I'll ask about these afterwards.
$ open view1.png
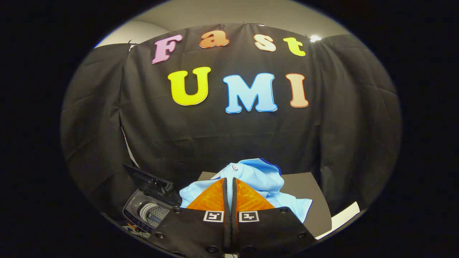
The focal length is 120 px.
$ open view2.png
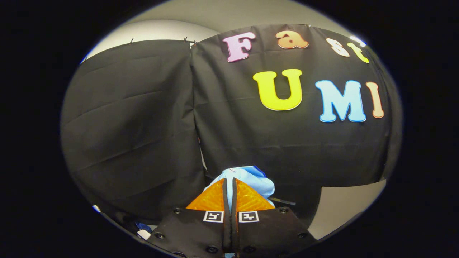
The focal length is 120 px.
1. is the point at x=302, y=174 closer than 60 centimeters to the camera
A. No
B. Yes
A. No
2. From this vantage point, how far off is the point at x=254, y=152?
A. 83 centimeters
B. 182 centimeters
A. 83 centimeters
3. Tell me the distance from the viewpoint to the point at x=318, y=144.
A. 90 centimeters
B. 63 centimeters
B. 63 centimeters
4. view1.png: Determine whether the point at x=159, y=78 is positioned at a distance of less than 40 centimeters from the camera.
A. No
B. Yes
A. No
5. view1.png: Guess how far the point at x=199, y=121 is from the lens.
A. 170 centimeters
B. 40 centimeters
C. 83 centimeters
C. 83 centimeters
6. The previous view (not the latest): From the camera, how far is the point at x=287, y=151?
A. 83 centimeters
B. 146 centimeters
A. 83 centimeters
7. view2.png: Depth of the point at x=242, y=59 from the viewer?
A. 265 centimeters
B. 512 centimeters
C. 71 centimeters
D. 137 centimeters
C. 71 centimeters
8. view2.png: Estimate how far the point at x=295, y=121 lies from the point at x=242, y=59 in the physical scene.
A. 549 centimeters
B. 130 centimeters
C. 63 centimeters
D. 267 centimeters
C. 63 centimeters
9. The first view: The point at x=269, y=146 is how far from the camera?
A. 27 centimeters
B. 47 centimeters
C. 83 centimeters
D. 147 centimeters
C. 83 centimeters
